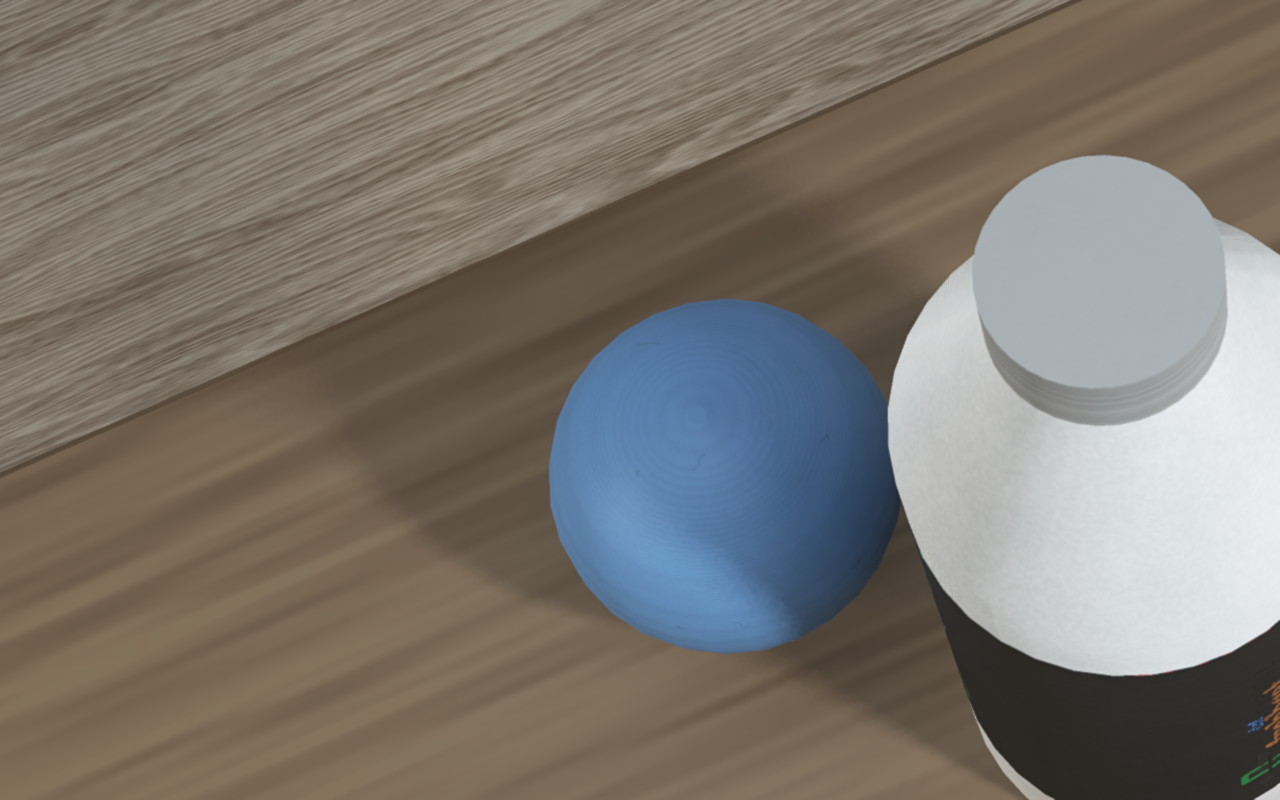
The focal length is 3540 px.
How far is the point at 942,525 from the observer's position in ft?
1.513

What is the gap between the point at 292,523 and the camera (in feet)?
1.999

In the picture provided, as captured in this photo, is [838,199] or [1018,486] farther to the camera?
[838,199]

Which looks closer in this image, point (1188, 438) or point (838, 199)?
point (1188, 438)

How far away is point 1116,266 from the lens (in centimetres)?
42.1

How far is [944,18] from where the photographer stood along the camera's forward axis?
1.637 m

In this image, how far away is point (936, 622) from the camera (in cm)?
58.3

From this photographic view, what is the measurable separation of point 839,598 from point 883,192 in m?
0.087

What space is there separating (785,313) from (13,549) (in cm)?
14.9

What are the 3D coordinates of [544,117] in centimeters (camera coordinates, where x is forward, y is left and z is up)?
(165.6, 4.5, 13.2)

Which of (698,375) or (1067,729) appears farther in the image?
(698,375)

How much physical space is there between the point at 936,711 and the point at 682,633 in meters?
0.049

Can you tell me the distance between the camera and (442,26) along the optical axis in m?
1.683

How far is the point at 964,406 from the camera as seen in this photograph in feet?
1.474

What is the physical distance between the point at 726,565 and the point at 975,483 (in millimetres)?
97

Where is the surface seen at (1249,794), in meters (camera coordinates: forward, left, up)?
(0.543, -0.094, -0.061)

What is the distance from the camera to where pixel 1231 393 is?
17.24 inches
